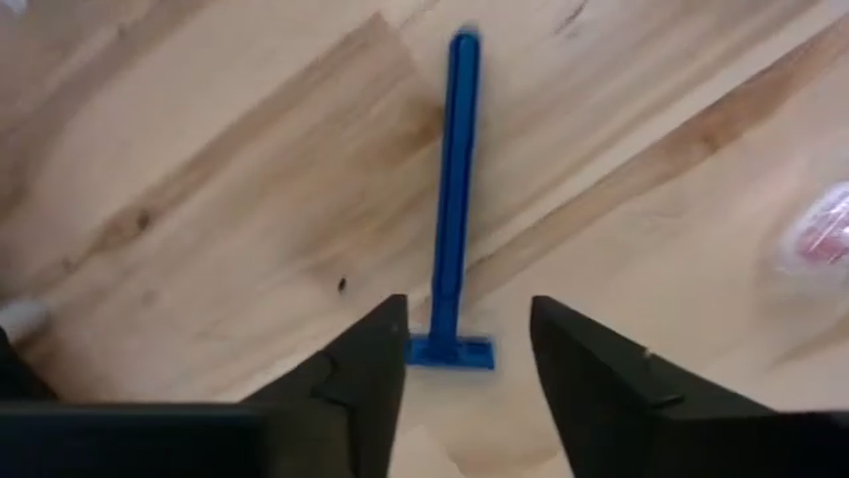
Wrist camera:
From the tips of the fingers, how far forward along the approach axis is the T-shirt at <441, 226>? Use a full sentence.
The camera can't see the T-shirt from here.

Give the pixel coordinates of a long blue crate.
I can't see the long blue crate here.

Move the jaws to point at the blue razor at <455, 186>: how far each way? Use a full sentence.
Relative to where the gripper currently aims, the blue razor at <455, 186> lies 0.1 centimeters to the left and 2.5 centimeters up.

